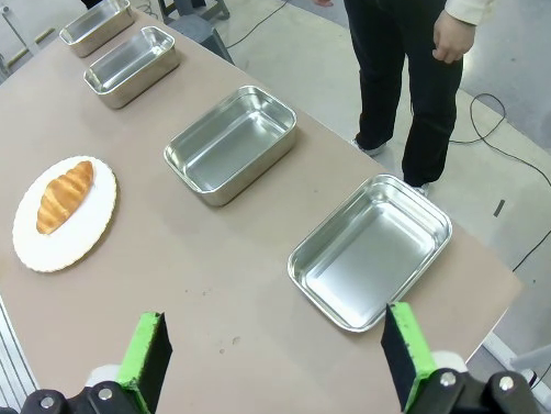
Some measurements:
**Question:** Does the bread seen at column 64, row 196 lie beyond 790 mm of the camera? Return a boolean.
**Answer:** false

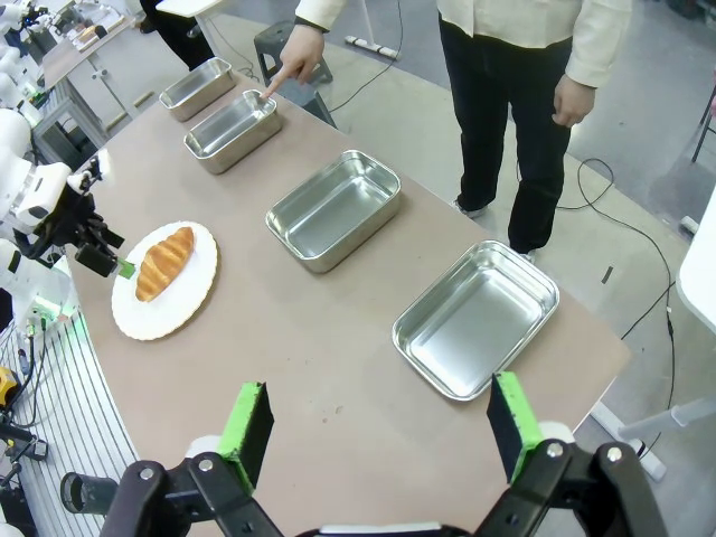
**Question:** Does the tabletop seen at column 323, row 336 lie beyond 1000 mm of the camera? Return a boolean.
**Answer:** false

